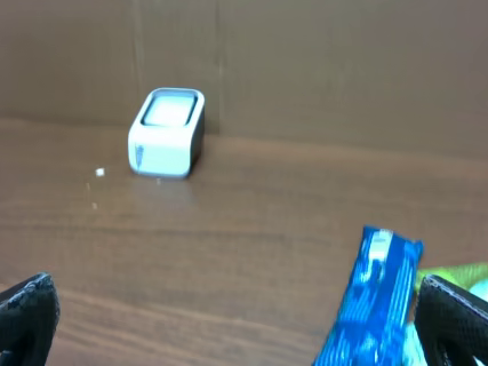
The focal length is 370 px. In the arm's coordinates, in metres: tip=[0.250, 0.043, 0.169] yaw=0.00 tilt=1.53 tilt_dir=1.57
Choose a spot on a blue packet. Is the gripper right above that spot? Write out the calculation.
Blue packet: at (374, 286)
Where the gripper would land: below the picture
Gap right in the picture ≈ 0.113 m
Gap up in the picture ≈ 0.153 m
Picture right, in the arm's axes = (cos(yaw), sin(yaw)) = (cos(0.00), sin(0.00)) = (1.000, 0.000)
Picture up, in the arm's axes = (-sin(yaw), cos(yaw)) = (0.000, 1.000)
Move = gap right · picture right + gap up · picture up = 0.113 · (1.000, 0.000) + 0.153 · (0.000, 1.000) = (0.113, 0.153) m
New position = tip + move = (0.250, 0.043) + (0.113, 0.153) = (0.363, 0.196) m
Distance to move = √(0.113² + 0.153²) = 0.190 m
Lined up (within 0.02 m)? 0.190 ≥ 0.02, so no
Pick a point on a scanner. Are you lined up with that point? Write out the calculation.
Scanner: at (167, 132)
Where the gripper would land: below the picture
Gap right in the picture ≈ -0.092 m
Gap up in the picture ≈ 0.390 m
Picture right, in the arm's axes = (cos(yaw), sin(yaw)) = (cos(0.00), sin(0.00)) = (1.000, 0.000)
Picture up, in the arm's axes = (-sin(yaw), cos(yaw)) = (0.000, 1.000)
Move = gap right · picture right + gap up · picture up = -0.092 · (1.000, 0.000) + 0.390 · (0.000, 1.000) = (-0.092, 0.390) m
New position = tip + move = (0.250, 0.043) + (-0.092, 0.390) = (0.158, 0.433) m
Distance to move = √((-0.092)² + 0.390²) = 0.401 m
Lined up (within 0.02 m)? 0.401 ≥ 0.02, so no
